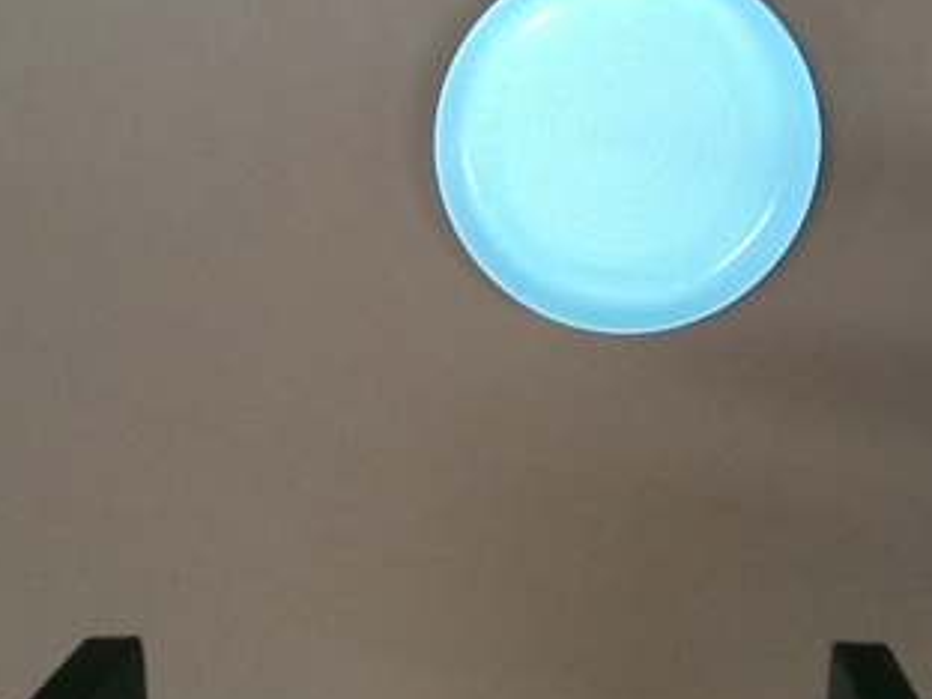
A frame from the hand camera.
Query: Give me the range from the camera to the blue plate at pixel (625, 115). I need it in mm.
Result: Around 567 mm.
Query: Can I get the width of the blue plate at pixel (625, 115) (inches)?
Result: Just about 7.3 in.
